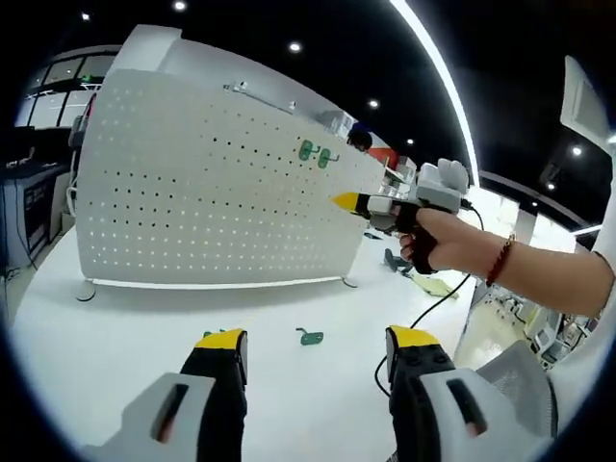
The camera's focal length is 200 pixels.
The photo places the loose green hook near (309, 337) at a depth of 0.312 m.
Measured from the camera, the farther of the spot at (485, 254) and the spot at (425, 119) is the spot at (425, 119).
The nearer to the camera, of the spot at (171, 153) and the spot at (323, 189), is the spot at (171, 153).
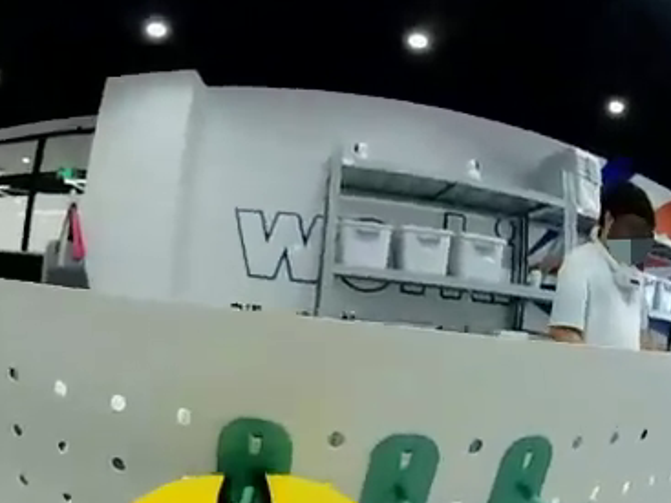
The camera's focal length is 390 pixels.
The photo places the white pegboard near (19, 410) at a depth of 0.106 m.
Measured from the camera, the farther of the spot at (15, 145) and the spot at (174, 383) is the spot at (15, 145).
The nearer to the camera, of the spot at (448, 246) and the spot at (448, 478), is the spot at (448, 478).
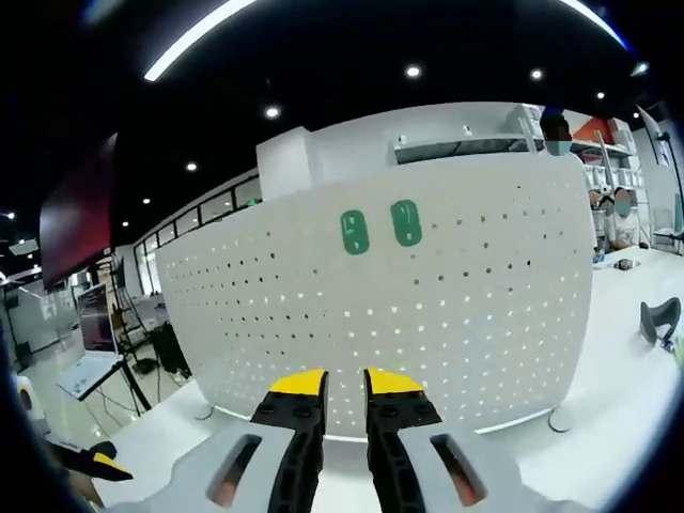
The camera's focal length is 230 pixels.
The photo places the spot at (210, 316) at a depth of 0.310 m.
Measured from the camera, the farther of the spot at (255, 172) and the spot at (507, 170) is the spot at (255, 172).
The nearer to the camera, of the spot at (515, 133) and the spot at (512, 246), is the spot at (512, 246).
